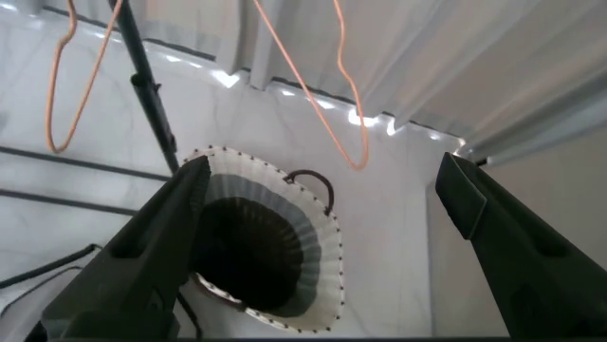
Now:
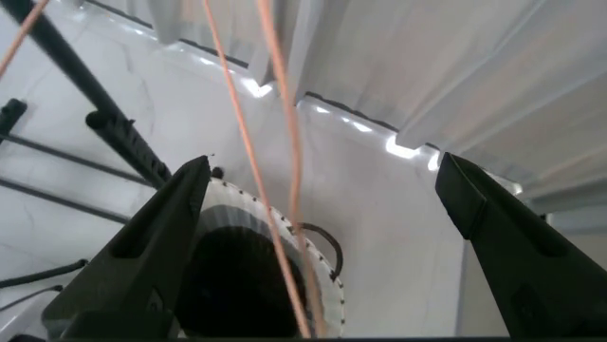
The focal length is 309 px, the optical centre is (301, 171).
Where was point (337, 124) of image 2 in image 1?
[303, 104]
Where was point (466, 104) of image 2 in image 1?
[410, 71]
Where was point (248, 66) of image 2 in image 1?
[215, 58]
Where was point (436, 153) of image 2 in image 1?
[392, 119]
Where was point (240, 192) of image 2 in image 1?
[239, 154]
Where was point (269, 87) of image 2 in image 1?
[237, 77]
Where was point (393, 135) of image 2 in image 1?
[353, 107]
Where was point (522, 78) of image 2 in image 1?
[450, 43]
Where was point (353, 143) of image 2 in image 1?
[319, 119]
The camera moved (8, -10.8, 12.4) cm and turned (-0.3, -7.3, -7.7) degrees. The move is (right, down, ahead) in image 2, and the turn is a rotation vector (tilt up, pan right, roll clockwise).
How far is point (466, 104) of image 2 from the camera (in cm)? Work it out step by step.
Same point in image 1: (410, 71)
Lens distortion: small
Corrected for the turn = (410, 71) rotated by (0.3, 7.3, 7.7) degrees = (470, 82)
Shift in y = 82 − 104 = -22 px
Pixels from centre = 82 − 171 = -89 px
Depth = (focal length × move down − pixels from centre × move ahead) ÷ shift = (309 × (-10.8) − (-89) × 12.4) ÷ (-22) = (-3337.2 − (-1103.6)) ÷ (-22) = -2233.6 ÷ (-22) = 101.5 cm
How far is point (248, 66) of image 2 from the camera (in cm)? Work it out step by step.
Same point in image 1: (215, 58)
Lens distortion: small
Corrected for the turn = (215, 58) rotated by (0.3, 7.3, 7.7) degrees = (271, 51)
Shift in x = 271 − 248 = 23 px
Pixels from centre = 271 − 301 = -30 px
Depth = (focal length × move right − pixels from centre × move ahead) ÷ shift = (309 × 8 − (-30) × 12.4) ÷ 23 = (2472 − (-372)) ÷ 23 = 2844 ÷ 23 = 123.7 cm
